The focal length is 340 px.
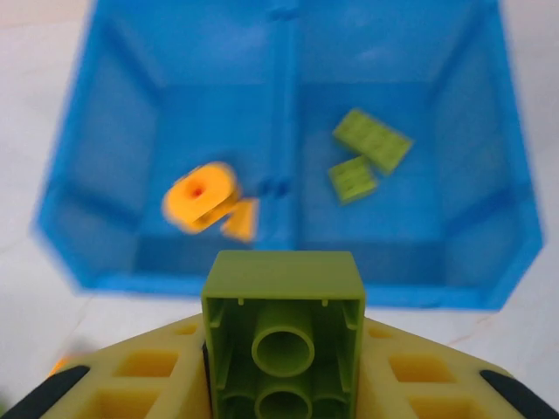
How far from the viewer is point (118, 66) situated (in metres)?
0.29

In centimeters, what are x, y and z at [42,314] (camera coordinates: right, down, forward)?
(-21.5, 9.6, 31.0)

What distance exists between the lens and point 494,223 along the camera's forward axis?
0.22 metres

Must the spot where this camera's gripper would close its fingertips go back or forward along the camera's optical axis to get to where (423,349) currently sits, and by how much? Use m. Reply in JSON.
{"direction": "back", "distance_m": 0.023}

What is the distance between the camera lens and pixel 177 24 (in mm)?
290

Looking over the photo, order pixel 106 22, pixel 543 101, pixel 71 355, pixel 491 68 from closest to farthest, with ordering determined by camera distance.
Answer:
pixel 491 68
pixel 106 22
pixel 71 355
pixel 543 101

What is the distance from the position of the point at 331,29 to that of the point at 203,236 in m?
0.21

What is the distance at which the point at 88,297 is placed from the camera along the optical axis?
12.26 inches

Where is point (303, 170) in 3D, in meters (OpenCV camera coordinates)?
(0.024, -0.037, 0.328)

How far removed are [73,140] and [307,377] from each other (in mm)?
233

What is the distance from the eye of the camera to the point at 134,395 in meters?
0.06

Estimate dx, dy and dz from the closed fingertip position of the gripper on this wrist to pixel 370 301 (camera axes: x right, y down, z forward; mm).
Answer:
(64, 31, 148)

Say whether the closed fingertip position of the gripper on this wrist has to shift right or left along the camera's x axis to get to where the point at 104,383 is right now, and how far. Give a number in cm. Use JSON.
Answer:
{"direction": "left", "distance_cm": 3.1}

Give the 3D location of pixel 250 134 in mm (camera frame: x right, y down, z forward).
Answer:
(-28, -75, 343)

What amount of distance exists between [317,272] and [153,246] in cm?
27.4

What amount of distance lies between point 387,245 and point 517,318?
11.8cm

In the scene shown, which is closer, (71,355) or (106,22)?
(106,22)

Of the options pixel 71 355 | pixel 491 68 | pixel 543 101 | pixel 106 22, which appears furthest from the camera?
pixel 543 101

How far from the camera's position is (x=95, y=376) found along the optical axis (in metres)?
0.06

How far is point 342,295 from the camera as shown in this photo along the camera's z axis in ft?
0.22

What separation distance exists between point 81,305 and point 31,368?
0.07m

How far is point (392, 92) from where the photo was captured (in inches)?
13.57

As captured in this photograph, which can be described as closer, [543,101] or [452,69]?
[452,69]

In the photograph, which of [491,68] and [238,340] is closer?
[238,340]

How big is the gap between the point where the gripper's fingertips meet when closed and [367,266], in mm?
218

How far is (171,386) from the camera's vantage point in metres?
0.06

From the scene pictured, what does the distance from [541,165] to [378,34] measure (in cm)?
19.4
